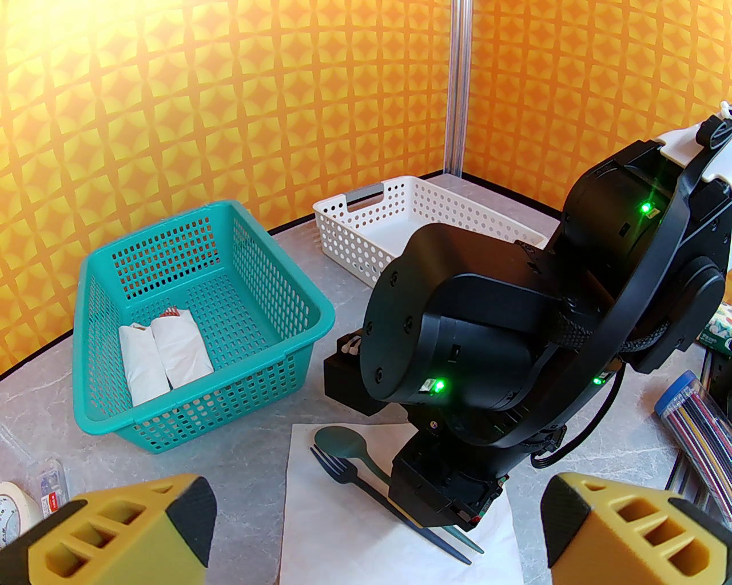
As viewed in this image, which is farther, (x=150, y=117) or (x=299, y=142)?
(x=299, y=142)

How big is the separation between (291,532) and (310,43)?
2.295 ft

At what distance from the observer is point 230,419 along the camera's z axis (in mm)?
356

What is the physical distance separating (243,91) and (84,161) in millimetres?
275

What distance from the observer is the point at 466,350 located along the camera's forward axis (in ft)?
0.420

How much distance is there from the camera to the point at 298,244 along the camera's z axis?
24.88 inches

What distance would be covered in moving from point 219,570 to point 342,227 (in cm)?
43.9

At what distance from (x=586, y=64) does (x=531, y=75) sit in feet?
0.457

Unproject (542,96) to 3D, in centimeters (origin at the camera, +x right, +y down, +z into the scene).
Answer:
(37.1, -45.2, 66.7)

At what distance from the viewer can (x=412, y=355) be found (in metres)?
0.123

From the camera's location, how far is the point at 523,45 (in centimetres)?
62.8

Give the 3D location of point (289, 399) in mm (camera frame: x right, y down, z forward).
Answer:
(-86, 99, 392)

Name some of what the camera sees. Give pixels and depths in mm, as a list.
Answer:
- spoon [337,442]: 346 mm
- fork [342,473]: 322 mm
- napkin [321,532]: 280 mm

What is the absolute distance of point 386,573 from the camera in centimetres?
25.0

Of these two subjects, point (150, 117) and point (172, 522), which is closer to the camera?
point (172, 522)

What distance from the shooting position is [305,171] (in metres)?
0.674

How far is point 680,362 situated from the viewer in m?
0.406

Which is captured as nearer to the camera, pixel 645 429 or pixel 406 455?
pixel 406 455
